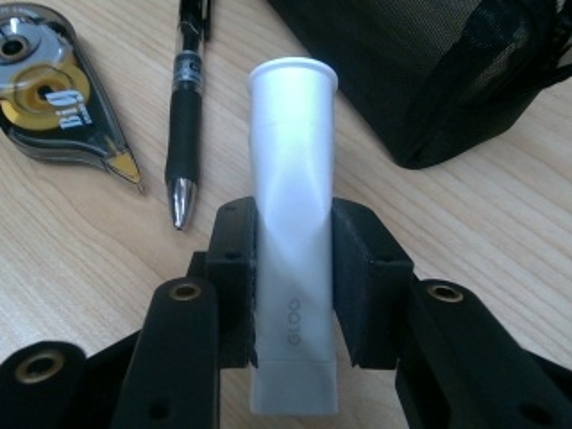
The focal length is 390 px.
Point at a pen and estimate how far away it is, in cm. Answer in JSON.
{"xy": [181, 168], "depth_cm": 13.1}
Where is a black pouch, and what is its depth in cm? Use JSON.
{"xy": [444, 65], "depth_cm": 10.5}
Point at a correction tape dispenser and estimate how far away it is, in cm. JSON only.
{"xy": [20, 72], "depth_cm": 14.2}
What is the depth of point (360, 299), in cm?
7.8
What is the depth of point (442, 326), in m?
0.061
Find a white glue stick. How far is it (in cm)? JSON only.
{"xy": [292, 83], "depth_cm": 9.8}
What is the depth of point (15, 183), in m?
0.138
